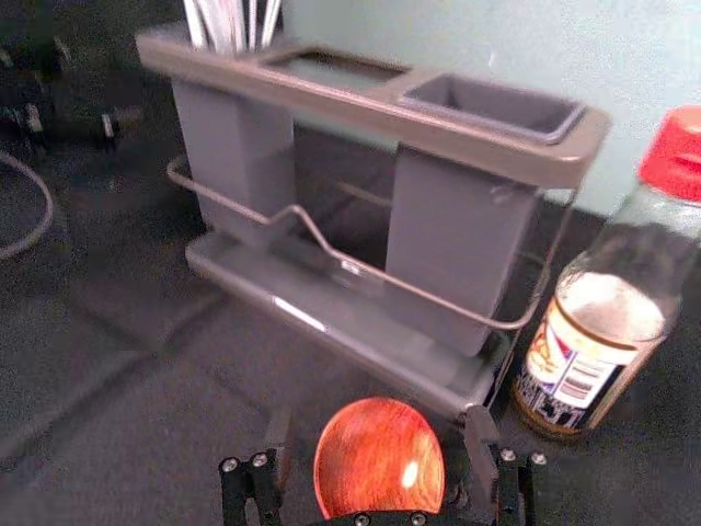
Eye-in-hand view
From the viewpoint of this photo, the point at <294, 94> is 19 centimetres away.
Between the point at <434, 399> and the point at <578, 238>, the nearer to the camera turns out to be the point at <434, 399>.
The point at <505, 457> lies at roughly 13 centimetres from the camera.
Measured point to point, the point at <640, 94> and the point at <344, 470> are 66 centimetres apart.
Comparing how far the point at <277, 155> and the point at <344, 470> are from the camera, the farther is the point at <277, 155>.
